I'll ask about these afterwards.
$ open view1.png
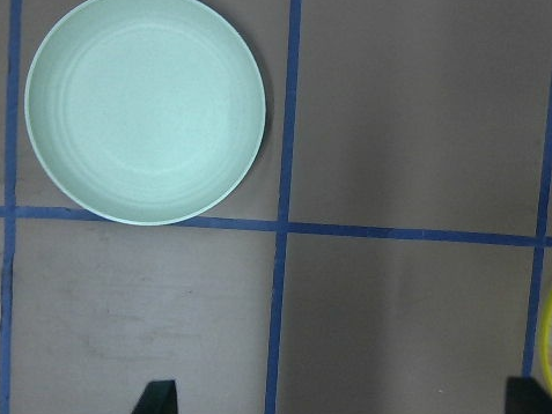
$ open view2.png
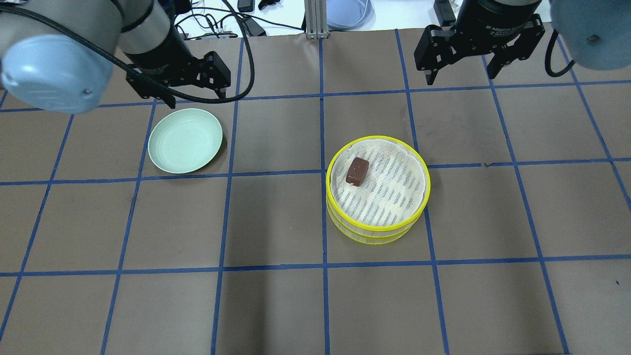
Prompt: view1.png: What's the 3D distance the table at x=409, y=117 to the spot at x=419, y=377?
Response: Approximately 24.5 centimetres.

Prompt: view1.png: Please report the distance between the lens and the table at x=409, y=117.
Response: Estimated at 48.4 centimetres.

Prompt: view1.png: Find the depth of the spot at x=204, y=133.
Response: 48.0 centimetres from the camera.

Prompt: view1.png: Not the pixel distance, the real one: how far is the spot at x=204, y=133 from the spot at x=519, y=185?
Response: About 29.4 centimetres.

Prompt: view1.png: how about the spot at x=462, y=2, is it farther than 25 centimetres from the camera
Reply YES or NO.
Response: YES

